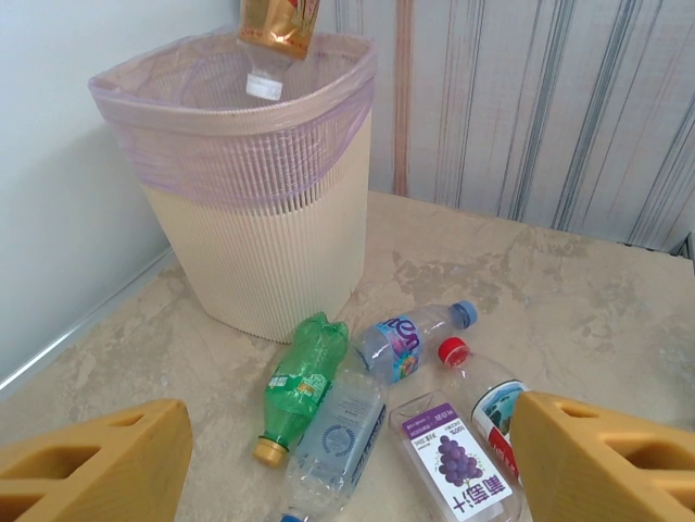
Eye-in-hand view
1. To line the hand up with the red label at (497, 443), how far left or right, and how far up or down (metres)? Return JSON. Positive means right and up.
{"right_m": 0.134, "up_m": -0.238}
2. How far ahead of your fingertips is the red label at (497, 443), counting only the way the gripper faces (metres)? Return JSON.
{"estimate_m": 0.194}
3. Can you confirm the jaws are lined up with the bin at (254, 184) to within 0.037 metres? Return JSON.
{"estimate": false}
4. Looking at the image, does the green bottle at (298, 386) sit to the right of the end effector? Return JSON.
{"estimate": false}
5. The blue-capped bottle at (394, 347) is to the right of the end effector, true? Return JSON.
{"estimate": true}
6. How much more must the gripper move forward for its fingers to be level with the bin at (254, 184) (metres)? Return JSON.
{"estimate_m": 0.285}
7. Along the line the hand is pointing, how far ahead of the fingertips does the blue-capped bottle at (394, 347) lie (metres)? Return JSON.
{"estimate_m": 0.283}
